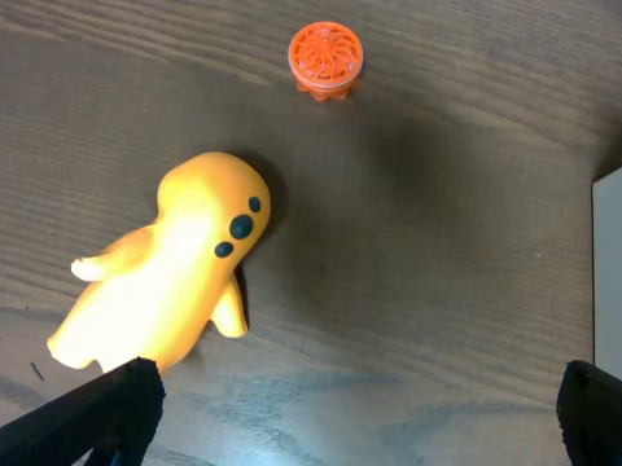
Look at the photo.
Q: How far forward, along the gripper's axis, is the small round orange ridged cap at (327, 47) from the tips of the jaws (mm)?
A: roughly 245 mm
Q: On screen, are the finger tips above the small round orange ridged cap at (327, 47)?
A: no
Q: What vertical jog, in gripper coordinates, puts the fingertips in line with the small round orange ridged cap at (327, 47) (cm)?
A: up: 6.0 cm
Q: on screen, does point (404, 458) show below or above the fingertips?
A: below
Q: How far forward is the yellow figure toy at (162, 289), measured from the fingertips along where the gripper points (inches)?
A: roughly 4.2 in
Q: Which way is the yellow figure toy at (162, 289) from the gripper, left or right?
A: left
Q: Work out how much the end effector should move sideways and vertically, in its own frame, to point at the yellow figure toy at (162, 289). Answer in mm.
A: left: 96 mm and down: 46 mm
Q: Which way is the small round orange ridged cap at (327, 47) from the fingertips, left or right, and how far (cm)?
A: left: 1.9 cm
